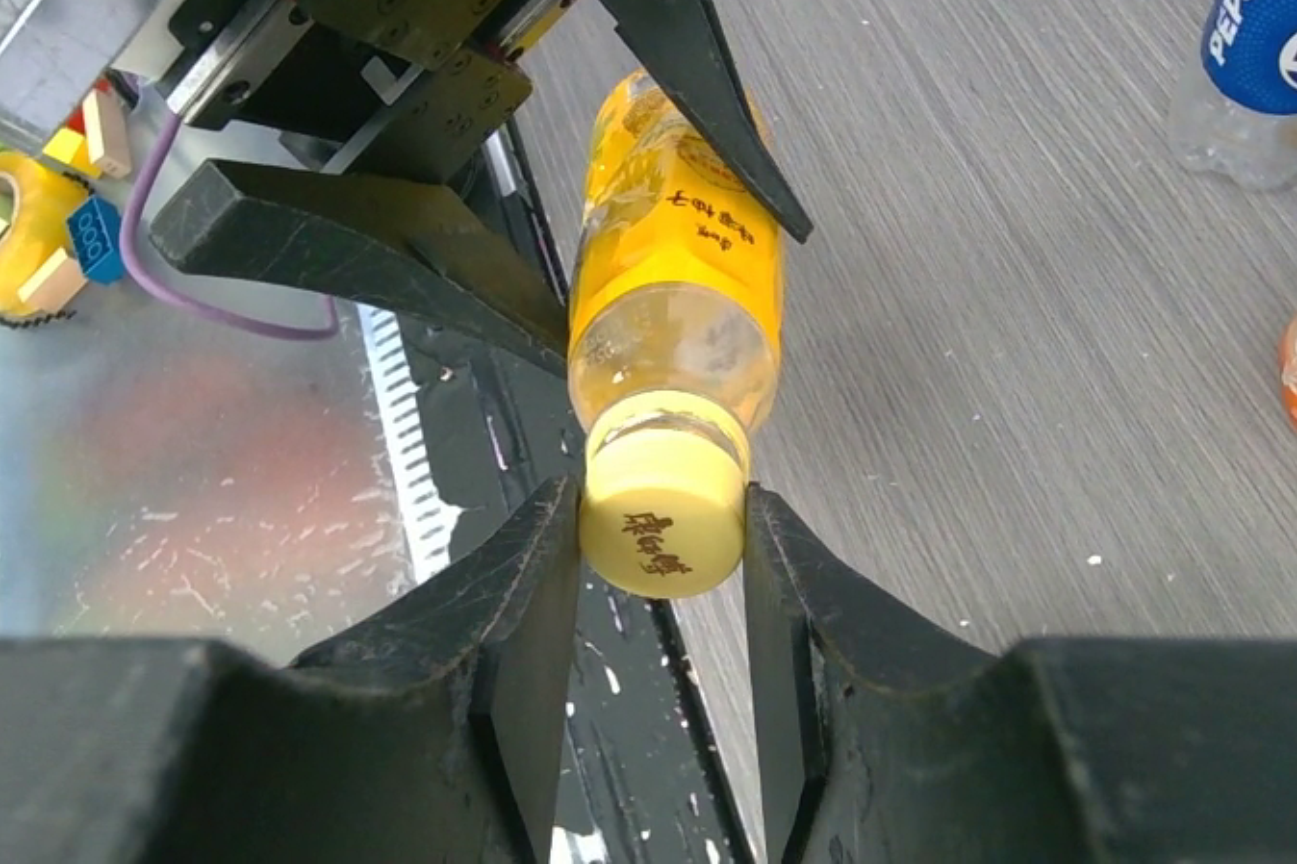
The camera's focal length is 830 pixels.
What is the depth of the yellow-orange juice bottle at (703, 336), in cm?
18.0
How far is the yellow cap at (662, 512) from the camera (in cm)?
14.6
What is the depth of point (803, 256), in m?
0.444
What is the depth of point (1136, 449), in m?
0.365
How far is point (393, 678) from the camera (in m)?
0.064
